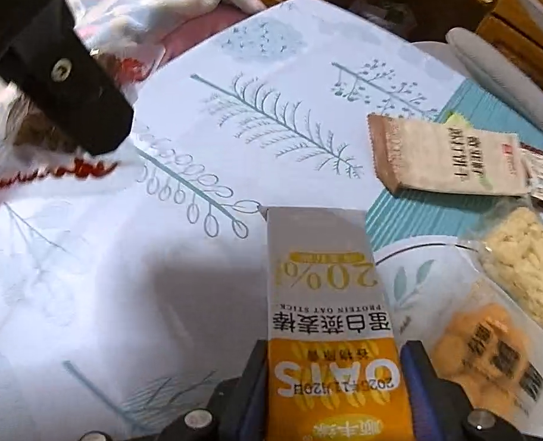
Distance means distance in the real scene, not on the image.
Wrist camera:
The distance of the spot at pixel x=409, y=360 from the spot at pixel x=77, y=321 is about 7 inches.
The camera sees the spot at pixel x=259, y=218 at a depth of 9 inches.
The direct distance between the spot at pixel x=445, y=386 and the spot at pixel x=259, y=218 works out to 7 inches.
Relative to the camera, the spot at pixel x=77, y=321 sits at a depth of 8 inches.
